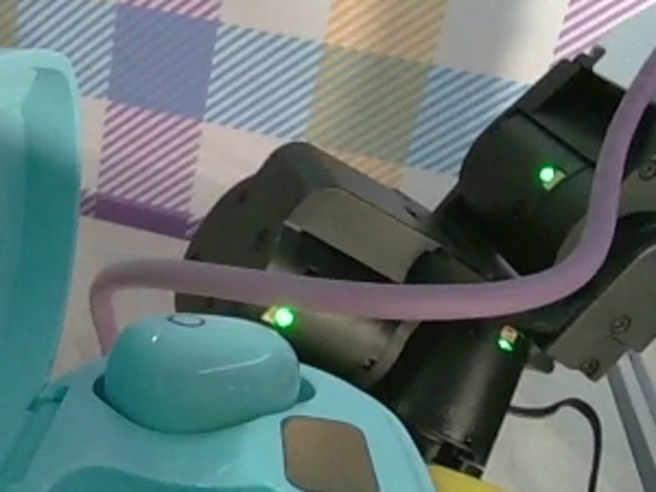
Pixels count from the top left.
Prompt: If the camera had to face the earbud at (184,372) squarely, which way would it rotate, right or left?
Response: Left

Prompt: Does the earbud at (184,372) appear somewhere other than left of the photo's centre?
Response: No

